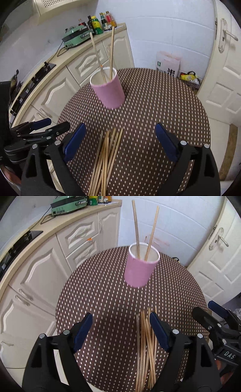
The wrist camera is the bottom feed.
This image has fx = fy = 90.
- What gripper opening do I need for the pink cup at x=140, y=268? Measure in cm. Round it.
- 7cm
